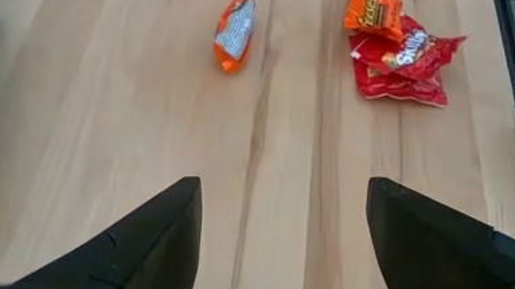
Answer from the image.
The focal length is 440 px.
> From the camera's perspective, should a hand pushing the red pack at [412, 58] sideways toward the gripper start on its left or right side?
right
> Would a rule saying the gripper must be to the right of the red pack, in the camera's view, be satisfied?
no
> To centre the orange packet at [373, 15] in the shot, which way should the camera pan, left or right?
right
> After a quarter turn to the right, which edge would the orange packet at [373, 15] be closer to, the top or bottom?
bottom
